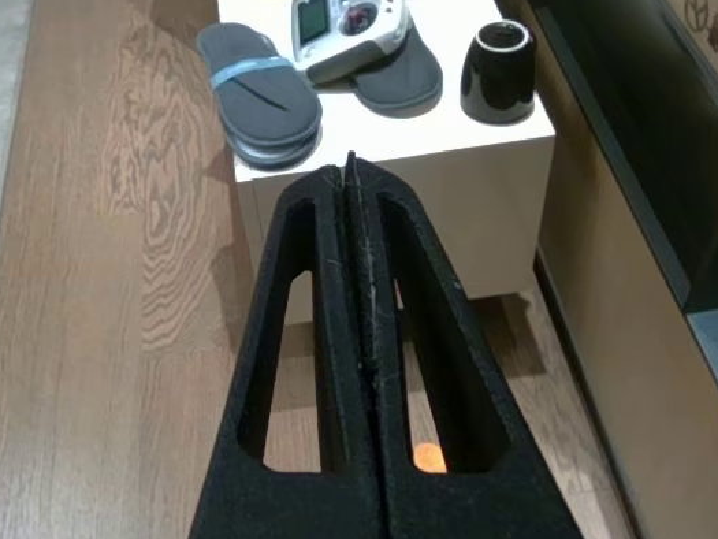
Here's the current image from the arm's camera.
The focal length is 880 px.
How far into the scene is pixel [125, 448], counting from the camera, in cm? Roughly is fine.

124 cm

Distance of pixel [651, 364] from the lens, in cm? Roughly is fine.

104 cm

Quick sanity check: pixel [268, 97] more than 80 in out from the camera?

No

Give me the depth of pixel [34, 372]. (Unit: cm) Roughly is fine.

132 cm

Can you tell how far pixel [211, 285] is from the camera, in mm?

1428 mm

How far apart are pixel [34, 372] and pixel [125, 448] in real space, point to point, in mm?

209 mm

